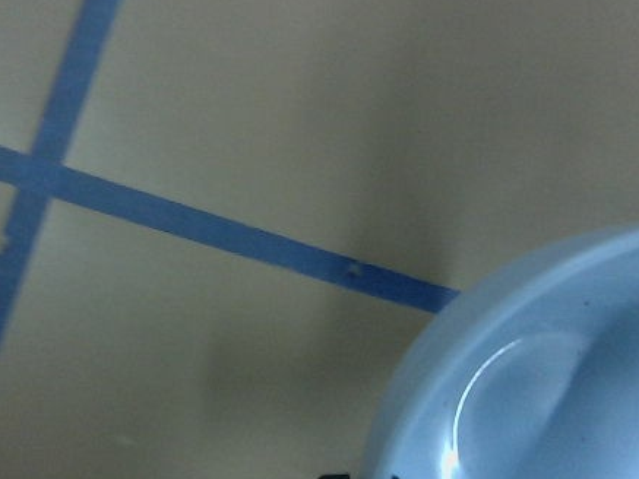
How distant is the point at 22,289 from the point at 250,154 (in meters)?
0.080

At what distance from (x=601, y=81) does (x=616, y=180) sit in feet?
0.113

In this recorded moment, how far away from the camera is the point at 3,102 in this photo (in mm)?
193

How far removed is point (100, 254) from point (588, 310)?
145 mm

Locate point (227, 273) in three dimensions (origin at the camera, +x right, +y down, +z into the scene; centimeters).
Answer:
(-2.9, 1.1, 21.3)

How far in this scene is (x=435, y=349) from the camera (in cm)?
18.2

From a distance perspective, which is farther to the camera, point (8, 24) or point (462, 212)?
point (462, 212)

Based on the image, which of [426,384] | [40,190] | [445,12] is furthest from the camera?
[445,12]

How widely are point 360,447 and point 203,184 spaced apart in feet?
0.342

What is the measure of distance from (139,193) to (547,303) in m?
0.123

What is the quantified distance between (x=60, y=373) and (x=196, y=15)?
0.379 ft

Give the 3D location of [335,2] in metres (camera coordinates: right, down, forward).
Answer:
(0.005, -0.072, 0.211)

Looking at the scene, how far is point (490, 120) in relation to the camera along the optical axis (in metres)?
0.227

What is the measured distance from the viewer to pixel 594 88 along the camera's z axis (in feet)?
0.771

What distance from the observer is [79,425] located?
0.208 meters

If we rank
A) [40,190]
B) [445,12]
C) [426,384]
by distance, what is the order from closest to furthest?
[426,384]
[40,190]
[445,12]

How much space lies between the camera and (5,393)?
0.202m

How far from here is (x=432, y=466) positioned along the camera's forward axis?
0.195 meters

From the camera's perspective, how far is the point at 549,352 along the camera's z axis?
0.206 meters

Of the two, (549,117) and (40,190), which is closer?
(40,190)

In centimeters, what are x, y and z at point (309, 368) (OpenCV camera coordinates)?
(-0.3, 4.3, 22.3)

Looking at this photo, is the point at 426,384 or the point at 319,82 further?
the point at 319,82

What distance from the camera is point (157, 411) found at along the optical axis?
213 mm
